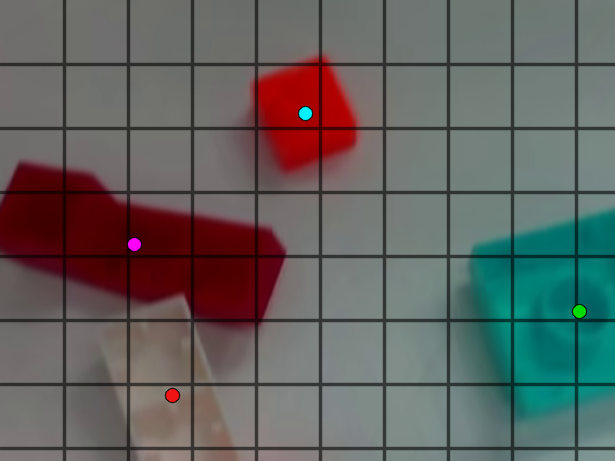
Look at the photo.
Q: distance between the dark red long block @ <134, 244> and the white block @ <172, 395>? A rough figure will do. 3 centimeters
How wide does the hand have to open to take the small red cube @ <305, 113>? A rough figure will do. 2 centimeters
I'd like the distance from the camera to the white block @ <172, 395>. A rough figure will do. 20 centimeters
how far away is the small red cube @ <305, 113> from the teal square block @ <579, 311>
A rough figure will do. 6 centimeters
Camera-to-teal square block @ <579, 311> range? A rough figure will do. 21 centimeters
